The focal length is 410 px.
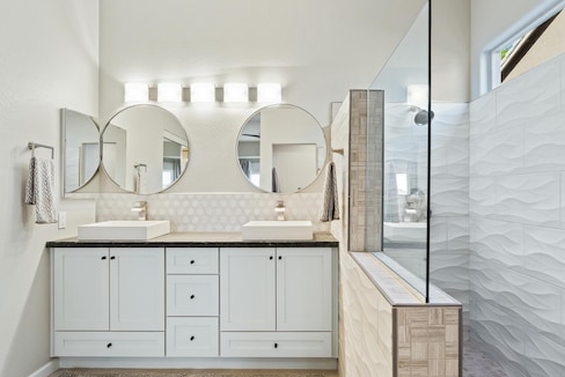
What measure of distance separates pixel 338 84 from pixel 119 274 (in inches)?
85.2

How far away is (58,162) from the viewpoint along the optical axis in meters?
2.92

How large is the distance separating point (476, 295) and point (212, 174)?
2265 millimetres

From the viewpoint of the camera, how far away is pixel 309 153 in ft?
10.8

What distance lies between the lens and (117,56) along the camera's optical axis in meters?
3.36

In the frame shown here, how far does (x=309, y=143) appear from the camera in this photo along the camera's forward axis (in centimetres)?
329

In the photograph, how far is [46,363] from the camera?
273 cm

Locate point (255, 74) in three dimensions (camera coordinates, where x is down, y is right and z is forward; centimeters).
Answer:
(-92, -22, 330)

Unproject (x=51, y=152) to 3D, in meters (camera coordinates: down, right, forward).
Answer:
(-0.25, -1.56, 2.80)

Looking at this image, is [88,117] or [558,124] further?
[88,117]

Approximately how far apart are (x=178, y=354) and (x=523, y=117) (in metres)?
2.68

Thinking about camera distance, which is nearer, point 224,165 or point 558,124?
point 558,124

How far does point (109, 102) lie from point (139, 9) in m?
0.79

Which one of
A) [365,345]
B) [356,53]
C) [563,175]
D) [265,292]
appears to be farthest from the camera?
[356,53]

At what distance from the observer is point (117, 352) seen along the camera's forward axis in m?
2.76

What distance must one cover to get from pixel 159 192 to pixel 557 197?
9.04ft

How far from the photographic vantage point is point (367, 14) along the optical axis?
128 inches

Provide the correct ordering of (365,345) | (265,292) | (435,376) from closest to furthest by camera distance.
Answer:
(435,376), (365,345), (265,292)

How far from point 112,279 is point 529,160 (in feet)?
9.00

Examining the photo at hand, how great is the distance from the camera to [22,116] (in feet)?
8.17

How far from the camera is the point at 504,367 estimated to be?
2596mm

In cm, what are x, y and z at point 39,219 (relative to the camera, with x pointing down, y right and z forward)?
(18, -144, 247)
